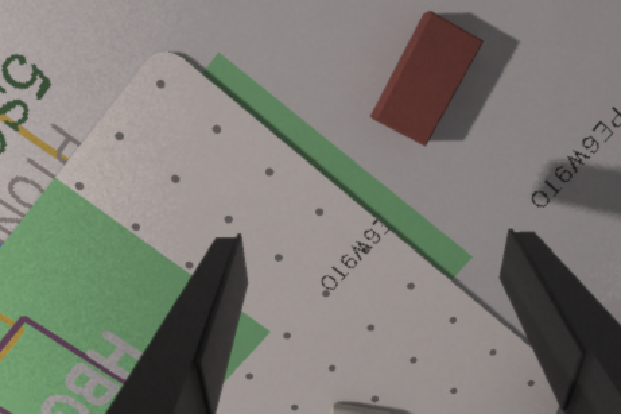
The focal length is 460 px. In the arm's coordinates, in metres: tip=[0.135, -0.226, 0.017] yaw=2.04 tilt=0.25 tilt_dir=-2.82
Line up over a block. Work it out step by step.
Block: pixel (426, 77)
Where the gripper would land: (352, 177)
Gap right in the image ~ 0.031 m
Gap up in the image ~ 0.047 m
Image right, in the arm's axes = (cos(yaw), sin(yaw)) = (cos(2.04), sin(2.04)) = (-0.452, 0.892)
Image up, in the arm's axes = (-sin(yaw), cos(yaw)) = (-0.892, -0.452)
Move = gap right * image right + gap up * image up = 0.031 * (-0.452, 0.892) + 0.047 * (-0.892, -0.452) = (-0.056, 0.006) m
Target = tip + move = (0.135, -0.226) + (-0.056, 0.006) = (0.079, -0.220) m
Length of the move = sqrt((-0.056)**2 + 0.006**2) = 0.056 m
Already lined up (within 0.02 m)? 0.056 >= 0.02, so no
